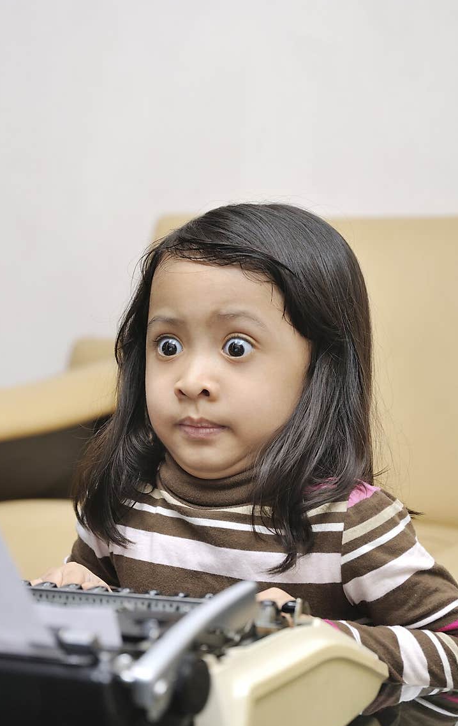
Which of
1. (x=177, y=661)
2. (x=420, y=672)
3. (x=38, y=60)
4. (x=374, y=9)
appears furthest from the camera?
(x=38, y=60)

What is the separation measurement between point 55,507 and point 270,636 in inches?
43.5

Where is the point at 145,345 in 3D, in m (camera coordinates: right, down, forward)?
(-0.09, -0.02, 1.02)

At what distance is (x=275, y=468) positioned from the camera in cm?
85

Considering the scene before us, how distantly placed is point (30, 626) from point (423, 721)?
0.32 meters

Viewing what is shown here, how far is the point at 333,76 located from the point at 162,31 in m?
0.48

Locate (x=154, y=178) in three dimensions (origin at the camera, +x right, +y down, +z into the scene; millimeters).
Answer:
(-188, -462, 2396)

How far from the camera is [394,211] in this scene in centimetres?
211

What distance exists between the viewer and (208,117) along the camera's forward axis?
7.60 ft

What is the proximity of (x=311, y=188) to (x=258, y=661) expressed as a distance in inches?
70.9

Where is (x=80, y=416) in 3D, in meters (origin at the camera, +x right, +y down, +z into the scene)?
(-0.27, 0.10, 1.74)

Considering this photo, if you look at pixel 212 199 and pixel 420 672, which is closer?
pixel 420 672

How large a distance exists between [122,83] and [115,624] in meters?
2.16

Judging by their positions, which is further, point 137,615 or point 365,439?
point 365,439

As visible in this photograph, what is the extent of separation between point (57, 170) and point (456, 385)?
135 cm

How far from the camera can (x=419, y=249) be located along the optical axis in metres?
1.71

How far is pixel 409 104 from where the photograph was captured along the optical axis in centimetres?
207

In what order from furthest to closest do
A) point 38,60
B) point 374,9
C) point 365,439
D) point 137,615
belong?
point 38,60
point 374,9
point 365,439
point 137,615

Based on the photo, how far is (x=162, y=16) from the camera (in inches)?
92.6

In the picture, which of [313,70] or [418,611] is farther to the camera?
[313,70]

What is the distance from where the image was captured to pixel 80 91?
2.48 meters

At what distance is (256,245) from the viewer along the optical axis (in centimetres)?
88

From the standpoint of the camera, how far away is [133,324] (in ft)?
3.36
